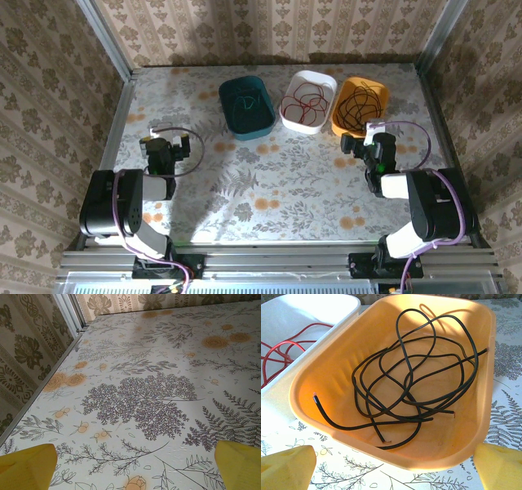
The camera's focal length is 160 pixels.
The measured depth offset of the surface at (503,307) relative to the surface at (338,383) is 15.2 centimetres.
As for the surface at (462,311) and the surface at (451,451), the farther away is the surface at (462,311).
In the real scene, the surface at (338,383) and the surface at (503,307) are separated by 38.4 centimetres, point to point.
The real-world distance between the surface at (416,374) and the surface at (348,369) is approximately 9.2 centimetres.
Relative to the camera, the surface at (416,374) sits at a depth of 22.2 centimetres.
